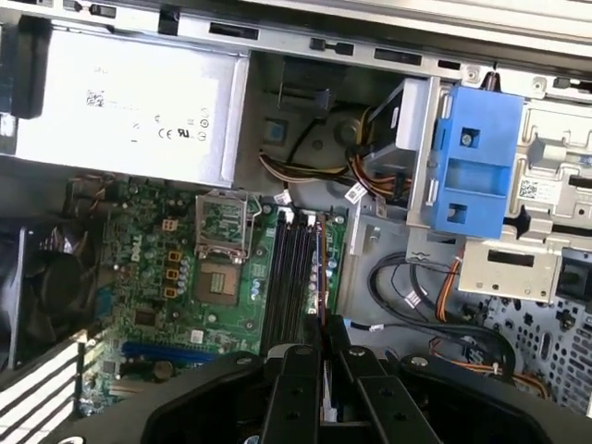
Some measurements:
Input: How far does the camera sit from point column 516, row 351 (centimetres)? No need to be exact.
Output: Point column 516, row 351 appears at a camera distance of 31 centimetres.
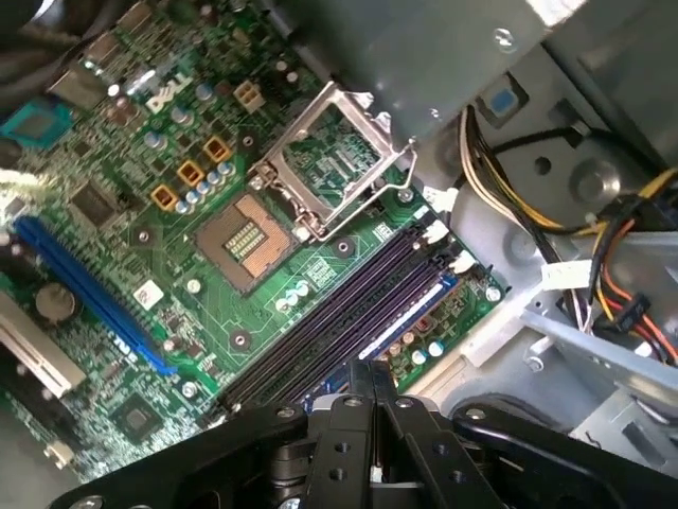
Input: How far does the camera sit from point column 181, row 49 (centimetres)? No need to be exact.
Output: Point column 181, row 49 appears at a camera distance of 21 centimetres.
